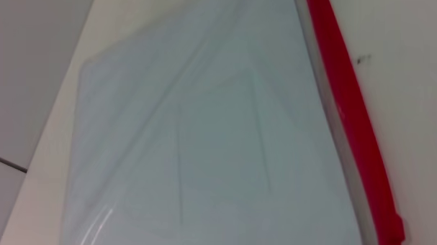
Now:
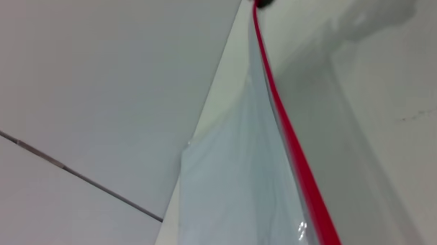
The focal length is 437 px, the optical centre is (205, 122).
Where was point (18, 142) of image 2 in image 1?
out of view
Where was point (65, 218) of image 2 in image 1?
out of view
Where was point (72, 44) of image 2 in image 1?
out of view
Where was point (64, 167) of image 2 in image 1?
out of view
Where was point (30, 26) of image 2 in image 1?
out of view
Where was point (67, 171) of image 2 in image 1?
out of view
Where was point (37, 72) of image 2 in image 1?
out of view
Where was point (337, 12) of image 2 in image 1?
out of view
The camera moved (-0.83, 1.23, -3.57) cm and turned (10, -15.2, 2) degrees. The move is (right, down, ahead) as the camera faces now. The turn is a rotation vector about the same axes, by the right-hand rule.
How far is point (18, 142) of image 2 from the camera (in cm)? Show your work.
Same point in image 1: out of view, so can't triangulate
Depth ≈ 36.2 cm
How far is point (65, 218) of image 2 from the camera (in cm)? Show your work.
Same point in image 1: out of view, so can't triangulate
Depth ≈ 38.3 cm
